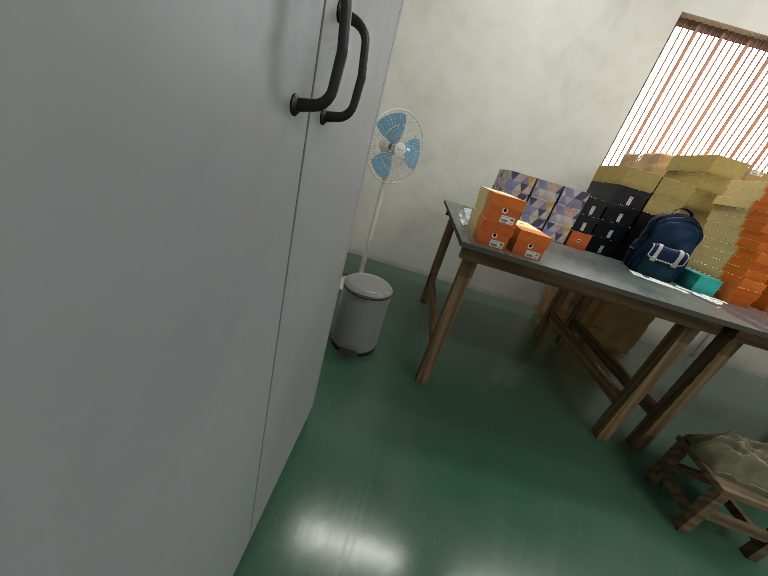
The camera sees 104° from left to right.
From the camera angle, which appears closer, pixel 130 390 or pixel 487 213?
pixel 130 390

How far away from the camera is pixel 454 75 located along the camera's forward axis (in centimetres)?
225.1

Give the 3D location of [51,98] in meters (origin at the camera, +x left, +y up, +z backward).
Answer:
(0.131, 0.075, -0.119)

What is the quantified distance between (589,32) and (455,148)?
1097mm

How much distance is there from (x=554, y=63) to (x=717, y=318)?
2028 mm

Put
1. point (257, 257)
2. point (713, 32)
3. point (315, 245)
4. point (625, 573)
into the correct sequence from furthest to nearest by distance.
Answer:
1. point (713, 32)
2. point (625, 573)
3. point (315, 245)
4. point (257, 257)

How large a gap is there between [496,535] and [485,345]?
116.8 centimetres

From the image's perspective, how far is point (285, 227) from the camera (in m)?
0.38

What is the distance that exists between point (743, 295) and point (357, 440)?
1.83 metres

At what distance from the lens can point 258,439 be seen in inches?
21.83

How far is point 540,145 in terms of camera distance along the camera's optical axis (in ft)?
7.71

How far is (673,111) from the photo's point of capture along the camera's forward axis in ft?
7.29

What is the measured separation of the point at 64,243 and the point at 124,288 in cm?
4.4

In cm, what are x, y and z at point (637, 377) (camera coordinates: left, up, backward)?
(-113.5, -40.1, -134.8)

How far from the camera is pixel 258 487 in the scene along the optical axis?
67.0 centimetres

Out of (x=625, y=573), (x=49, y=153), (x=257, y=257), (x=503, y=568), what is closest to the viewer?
(x=49, y=153)

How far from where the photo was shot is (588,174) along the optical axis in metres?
2.38

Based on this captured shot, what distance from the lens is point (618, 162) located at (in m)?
2.39

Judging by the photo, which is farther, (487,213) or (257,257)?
(487,213)

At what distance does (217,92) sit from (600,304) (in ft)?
9.19

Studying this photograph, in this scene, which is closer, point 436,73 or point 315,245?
point 315,245

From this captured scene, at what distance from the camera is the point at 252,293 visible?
0.35 m

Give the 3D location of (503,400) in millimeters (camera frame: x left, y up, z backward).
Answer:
(-614, -578, -1546)
